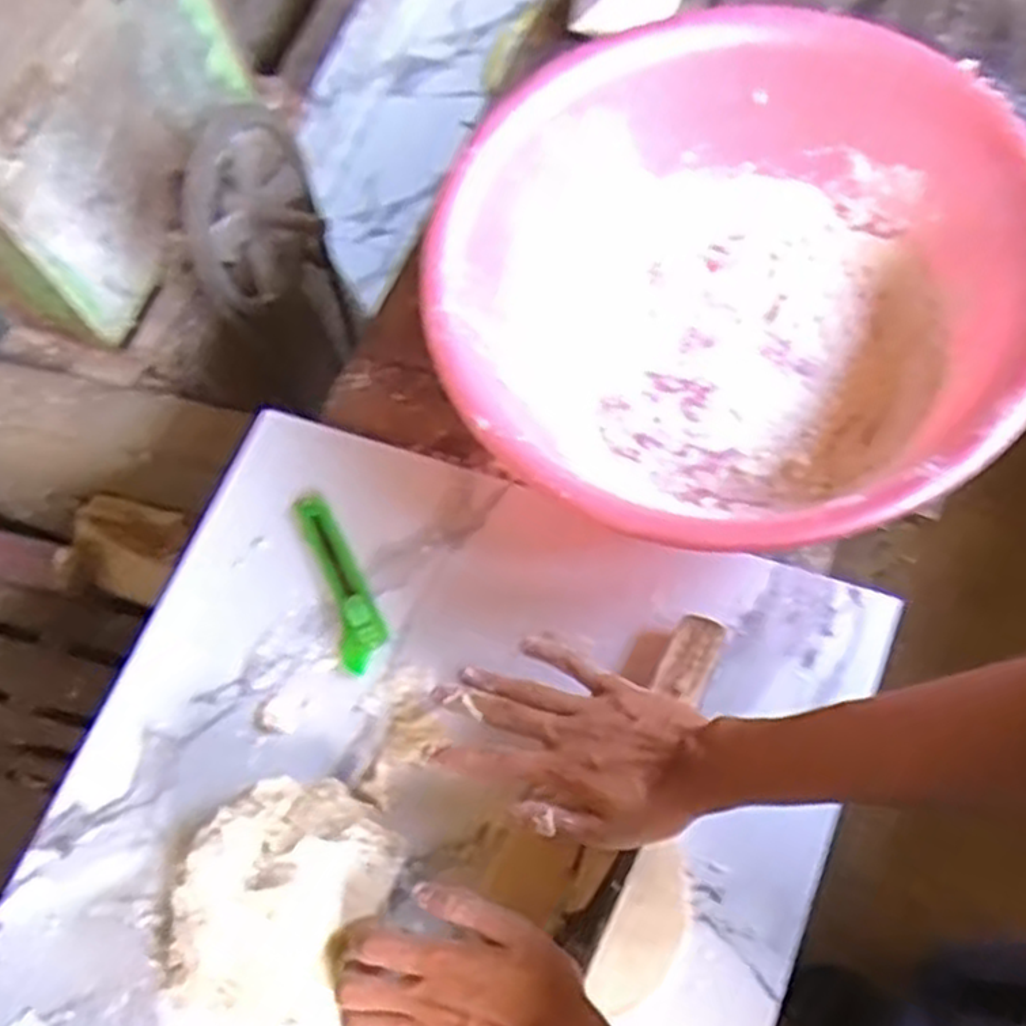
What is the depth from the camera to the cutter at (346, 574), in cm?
69.8
